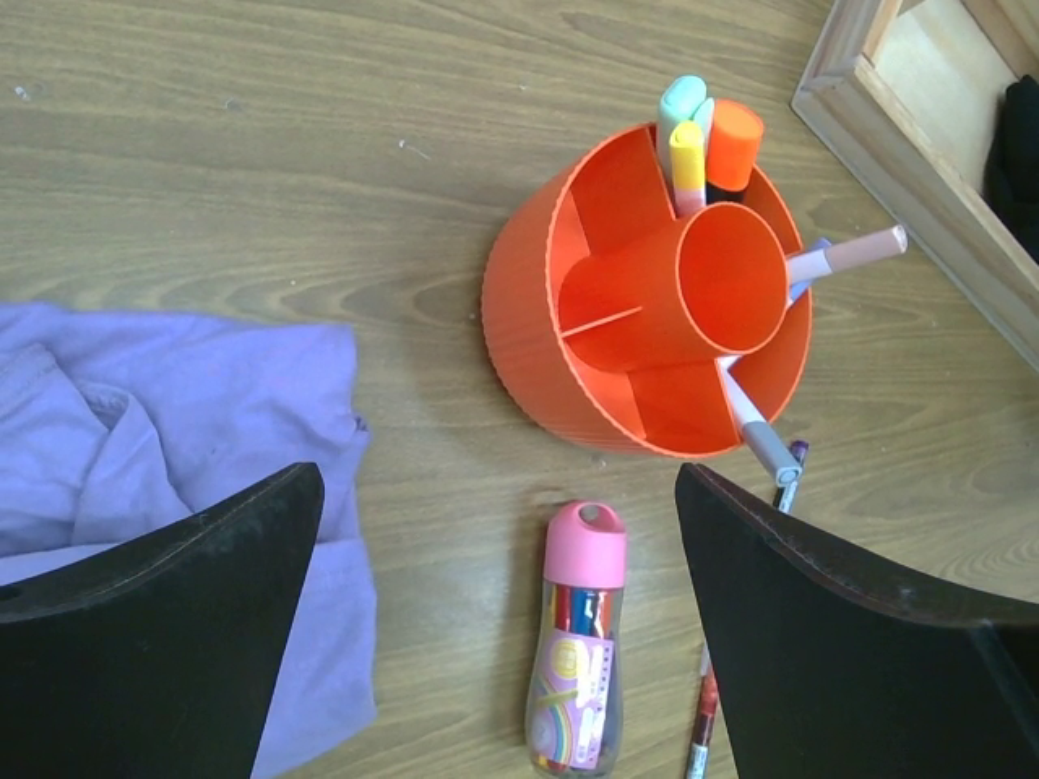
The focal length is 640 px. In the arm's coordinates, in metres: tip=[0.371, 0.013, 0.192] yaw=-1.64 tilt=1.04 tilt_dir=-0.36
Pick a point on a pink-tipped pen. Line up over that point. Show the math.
Pink-tipped pen: at (882, 244)
Spot straight below the gripper: (360, 468)
Error right in the image ≈ 0.188 m
Error up in the image ≈ 0.093 m
Image right, in the arm's axes = (cos(yaw), sin(yaw)) = (cos(-1.64), sin(-1.64)) = (-0.069, -0.998)
Image up, in the arm's axes = (-sin(yaw), cos(yaw)) = (0.998, -0.069)
Move = error right × image right + error up × image up = 0.188 × (-0.069, -0.998) + 0.093 × (0.998, -0.069) = (0.080, -0.194) m
Goal = tip + move = (0.371, 0.013) + (0.080, -0.194) = (0.451, -0.181) m
Length of the move = √(0.080² + (-0.194)²) = 0.210 m
Lined up before the move (within 0.02 m)? 0.210 ≥ 0.02, so no
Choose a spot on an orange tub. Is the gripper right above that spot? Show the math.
Orange tub: at (614, 299)
Spot straight below the gripper: (360, 468)
Error right in the image ≈ 0.098 m
Error up in the image ≈ 0.075 m
Image right, in the arm's axes = (cos(yaw), sin(yaw)) = (cos(-1.64), sin(-1.64)) = (-0.069, -0.998)
Image up, in the arm's axes = (-sin(yaw), cos(yaw)) = (0.998, -0.069)
Move = error right × image right + error up × image up = 0.098 × (-0.069, -0.998) + 0.075 × (0.998, -0.069) = (0.068, -0.103) m
Goal = tip + move = (0.371, 0.013) + (0.068, -0.103) = (0.439, -0.090) m
Length of the move = √(0.068² + (-0.103)²) = 0.123 m
Lined up (within 0.02 m)? 0.123 ≥ 0.02, so no
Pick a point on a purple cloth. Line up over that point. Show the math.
Purple cloth: at (138, 417)
Spot straight below the gripper: (360, 468)
Error right in the image ≈ -0.088 m
Error up in the image ≈ 0.021 m
Image right, in the arm's axes = (cos(yaw), sin(yaw)) = (cos(-1.64), sin(-1.64)) = (-0.069, -0.998)
Image up, in the arm's axes = (-sin(yaw), cos(yaw)) = (0.998, -0.069)
Move = error right × image right + error up × image up = -0.088 × (-0.069, -0.998) + 0.021 × (0.998, -0.069) = (0.027, 0.086) m
Goal = tip + move = (0.371, 0.013) + (0.027, 0.086) = (0.398, 0.099) m
Length of the move = √(0.027² + 0.086²) = 0.090 m
Lined up before the move (within 0.02 m)? 0.090 ≥ 0.02, so no
